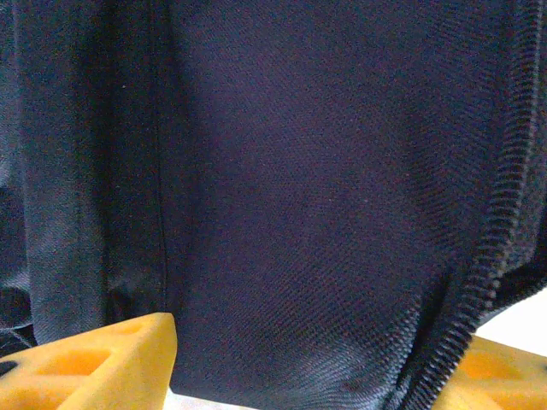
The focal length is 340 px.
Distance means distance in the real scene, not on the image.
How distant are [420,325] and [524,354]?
2.5 centimetres

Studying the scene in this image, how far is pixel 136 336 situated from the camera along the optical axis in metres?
0.07

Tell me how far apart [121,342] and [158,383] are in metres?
0.02

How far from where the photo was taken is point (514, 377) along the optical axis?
6.1cm

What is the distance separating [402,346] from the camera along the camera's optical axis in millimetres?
65

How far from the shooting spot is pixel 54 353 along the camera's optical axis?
0.224ft

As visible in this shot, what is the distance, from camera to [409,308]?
0.06m

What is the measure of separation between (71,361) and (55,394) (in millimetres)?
13

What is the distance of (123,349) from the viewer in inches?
2.73

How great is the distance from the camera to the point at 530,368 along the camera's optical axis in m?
0.06

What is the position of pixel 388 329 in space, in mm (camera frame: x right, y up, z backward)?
(23, -25, -66)

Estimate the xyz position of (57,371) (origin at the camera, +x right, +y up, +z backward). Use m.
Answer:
(-0.044, -0.034, -0.067)

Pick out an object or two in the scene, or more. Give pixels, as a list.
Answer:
- bag (299,171)

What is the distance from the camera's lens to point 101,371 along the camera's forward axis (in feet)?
0.20
